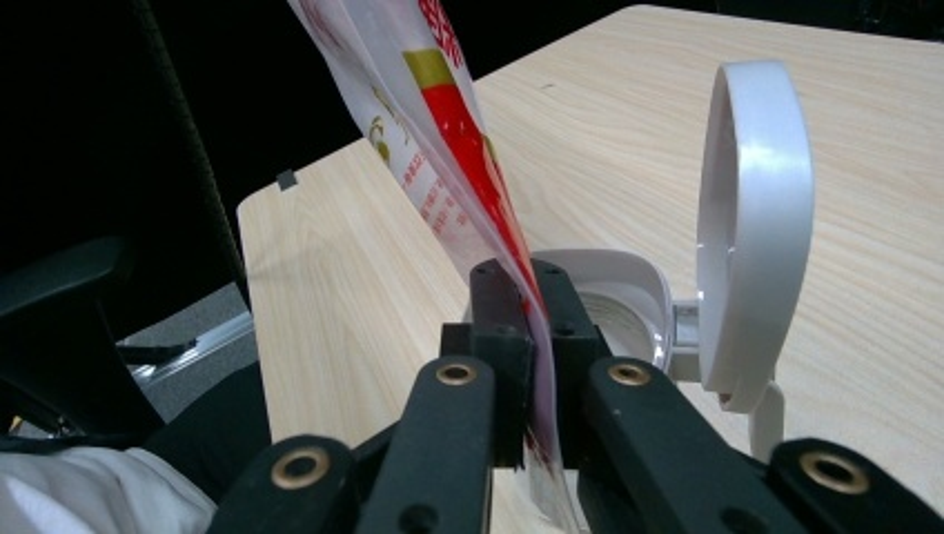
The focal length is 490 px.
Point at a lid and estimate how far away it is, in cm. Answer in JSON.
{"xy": [755, 205], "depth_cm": 8.9}
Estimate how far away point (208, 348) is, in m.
1.365
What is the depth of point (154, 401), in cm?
127.7
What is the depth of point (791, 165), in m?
0.089
